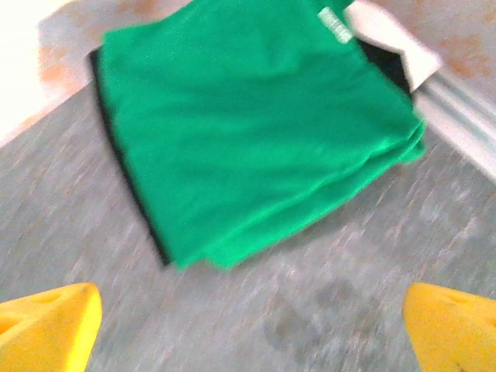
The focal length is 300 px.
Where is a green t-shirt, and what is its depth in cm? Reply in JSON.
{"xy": [253, 115], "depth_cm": 21.9}
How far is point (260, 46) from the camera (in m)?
0.241
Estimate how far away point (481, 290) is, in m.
0.208
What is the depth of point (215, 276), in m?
0.257
